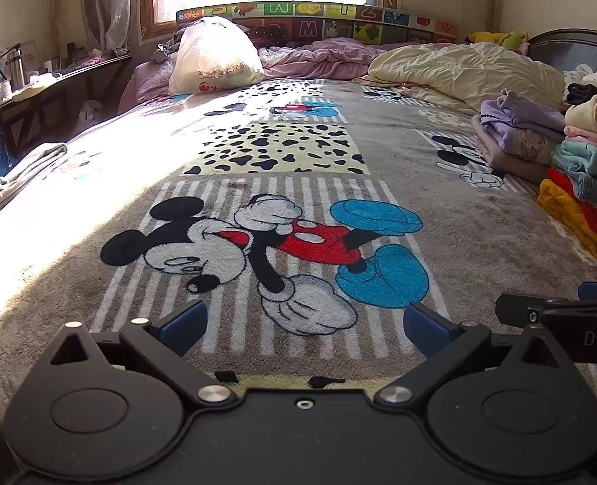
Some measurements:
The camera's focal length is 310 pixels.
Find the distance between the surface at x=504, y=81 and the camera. 75.8 cm
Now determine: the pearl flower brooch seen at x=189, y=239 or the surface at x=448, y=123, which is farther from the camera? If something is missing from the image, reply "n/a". n/a
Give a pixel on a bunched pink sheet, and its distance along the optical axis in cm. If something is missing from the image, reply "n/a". x=325, y=56, 121.1 cm
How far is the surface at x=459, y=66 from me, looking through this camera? 84.6 cm
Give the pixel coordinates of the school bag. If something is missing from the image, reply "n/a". n/a
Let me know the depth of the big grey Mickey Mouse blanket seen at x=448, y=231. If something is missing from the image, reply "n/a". 35.0 cm
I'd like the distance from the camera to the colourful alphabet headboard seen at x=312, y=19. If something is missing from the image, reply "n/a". 138.5 cm
